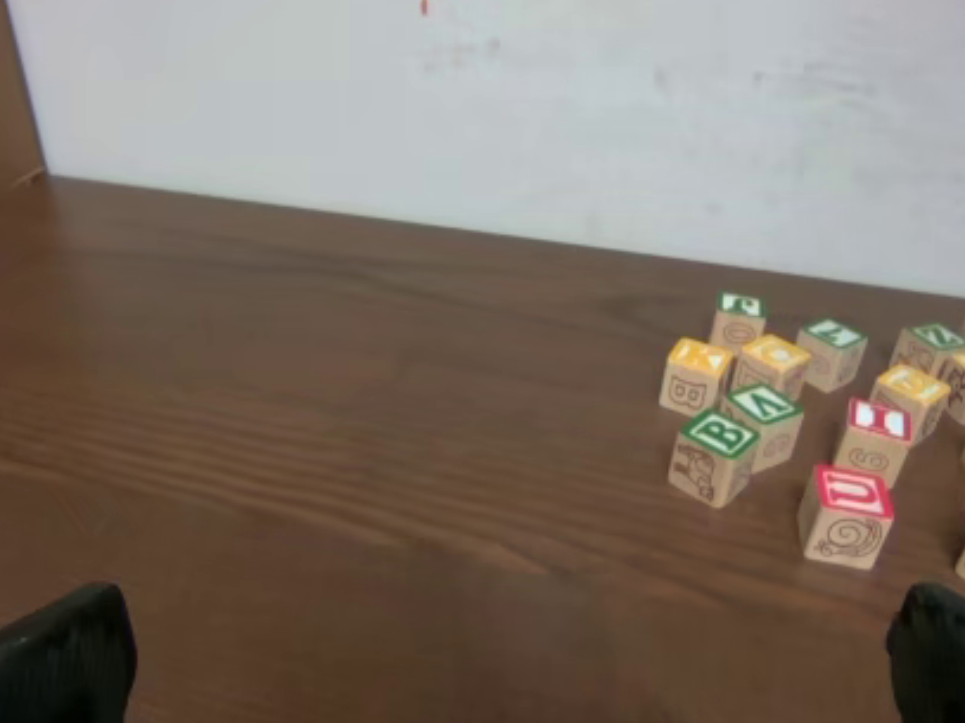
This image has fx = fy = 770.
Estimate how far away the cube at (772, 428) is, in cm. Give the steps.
Real size ≈ 4.3 cm
Opposite edges: (752, 384), (787, 462)
Apparent size = √((787 − 752)² + (462 − 384)²) = 85 px
Distance = focal length × real size ÷ apparent size = 770 × 4.3 ÷ 85 = 39.0 cm
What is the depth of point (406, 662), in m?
0.28
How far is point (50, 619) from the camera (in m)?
0.08
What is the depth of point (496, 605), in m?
0.31
